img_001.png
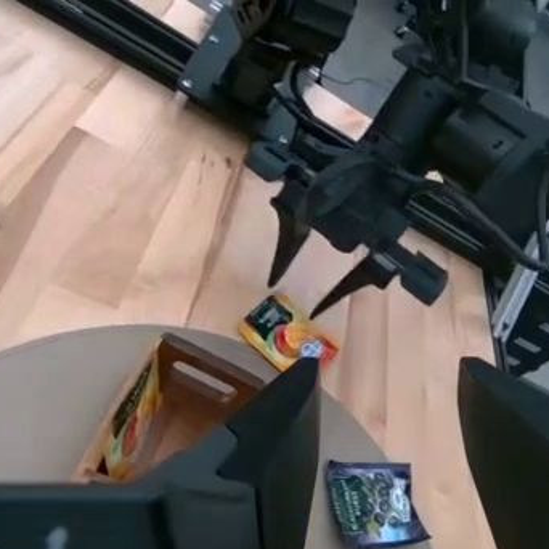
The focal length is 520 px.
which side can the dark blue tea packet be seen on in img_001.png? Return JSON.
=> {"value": "right"}
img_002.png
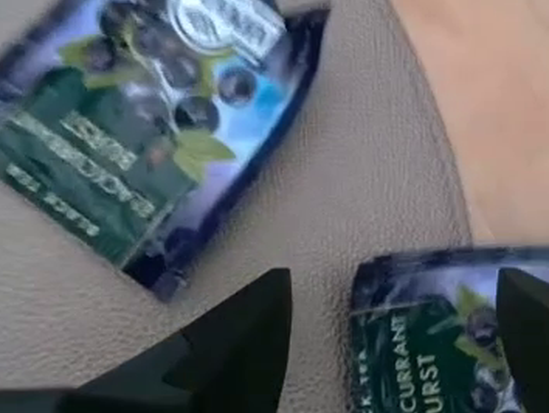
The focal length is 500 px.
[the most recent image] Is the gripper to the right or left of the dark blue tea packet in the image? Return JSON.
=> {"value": "right"}
